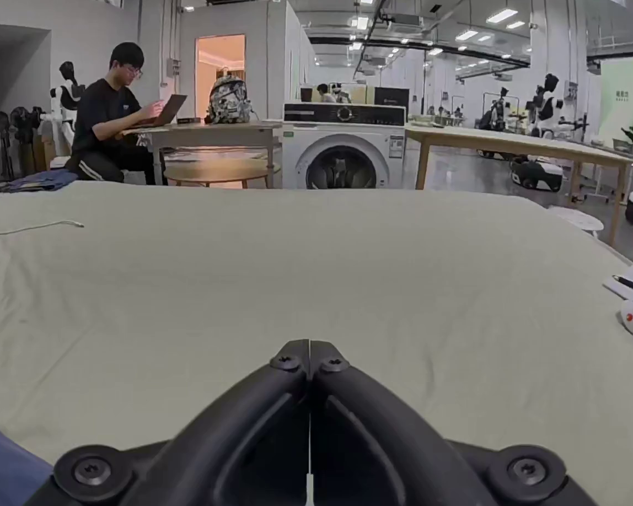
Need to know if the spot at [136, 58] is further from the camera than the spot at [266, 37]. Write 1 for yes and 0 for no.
0
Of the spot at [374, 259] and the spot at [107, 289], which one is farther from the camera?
spot at [374, 259]
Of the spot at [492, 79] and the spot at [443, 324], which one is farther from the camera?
spot at [492, 79]
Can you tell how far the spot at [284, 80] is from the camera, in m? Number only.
5.7
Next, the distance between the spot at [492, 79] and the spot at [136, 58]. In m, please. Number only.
8.3
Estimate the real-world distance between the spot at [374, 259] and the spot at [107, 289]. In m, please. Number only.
0.5
